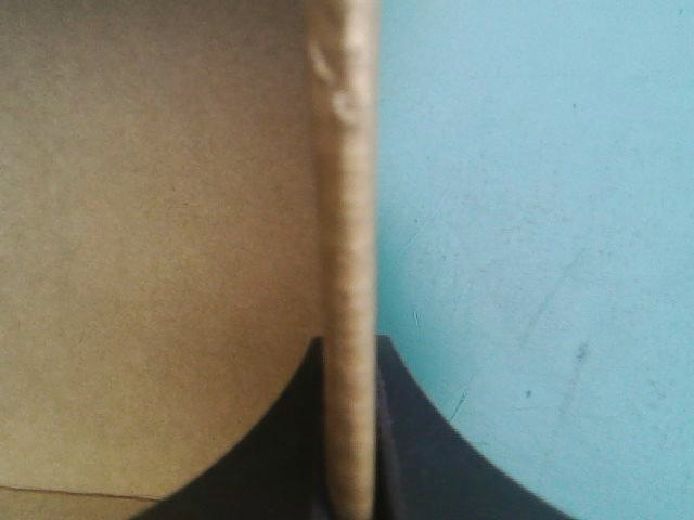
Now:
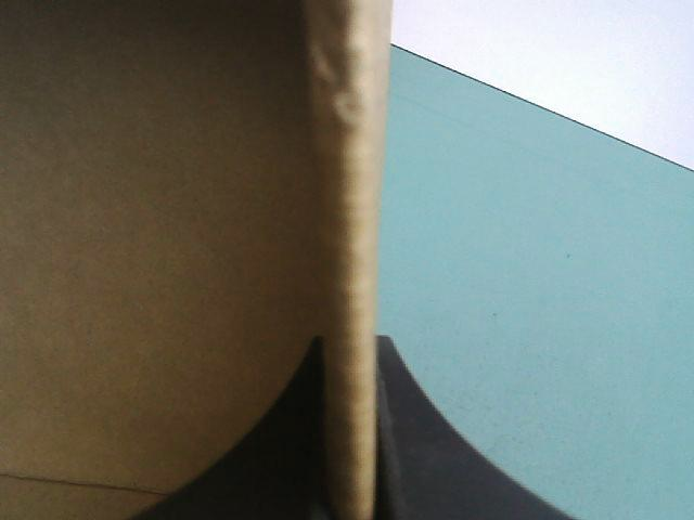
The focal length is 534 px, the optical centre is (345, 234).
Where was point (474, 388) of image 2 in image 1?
[535, 201]
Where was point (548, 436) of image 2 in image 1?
[635, 246]
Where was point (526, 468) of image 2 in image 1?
[605, 285]
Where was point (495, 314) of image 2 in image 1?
[561, 108]
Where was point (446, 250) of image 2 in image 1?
[492, 37]
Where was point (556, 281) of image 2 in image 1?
[649, 50]
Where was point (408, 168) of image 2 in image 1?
out of view
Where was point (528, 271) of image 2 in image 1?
[608, 44]
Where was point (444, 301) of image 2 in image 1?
[492, 103]
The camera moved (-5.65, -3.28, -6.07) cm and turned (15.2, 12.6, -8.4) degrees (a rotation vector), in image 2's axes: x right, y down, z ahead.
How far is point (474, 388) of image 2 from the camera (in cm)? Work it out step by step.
In image 1: (535, 201)
Lens distortion: small
Corrected for the turn = (535, 201) rotated by (-15.2, -12.6, 8.4) degrees = (406, 361)
Disparity in x = 406 - 474 = -68 px
Pixels from centre = 406 - 345 = 61 px
Depth = (focal length * move right - pixels from centre * move ahead) / disparity = (534 * (-5.65) - 61 * (-6.07)) / (-68) = (-3017.1 - (-370.27)) / (-68) = -2646.83 / (-68) = 38.9 cm
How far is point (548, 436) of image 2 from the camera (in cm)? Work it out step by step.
In image 1: (635, 246)
Lens distortion: small
Corrected for the turn = (635, 246) rotated by (-15.2, -12.6, 8.4) degrees = (493, 418)
Disparity in x = 493 - 548 = -55 px
Pixels from centre = 493 - 345 = 148 px
Depth = (focal length * move right - pixels from centre * move ahead) / disparity = (534 * (-5.65) - 148 * (-6.07)) / (-55) = (-3017.1 - (-898.36)) / (-55) = -2118.74 / (-55) = 38.5 cm
